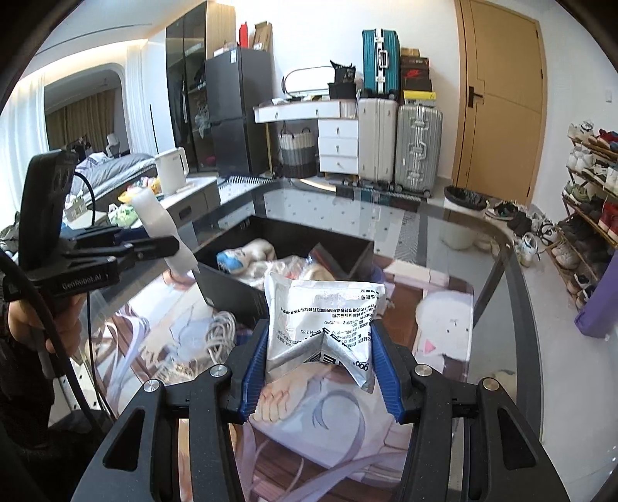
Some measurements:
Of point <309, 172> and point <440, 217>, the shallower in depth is point <440, 217>.
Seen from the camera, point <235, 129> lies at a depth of 1.935 m.
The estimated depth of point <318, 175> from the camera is 2.124 m.
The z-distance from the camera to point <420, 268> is 0.328 m.
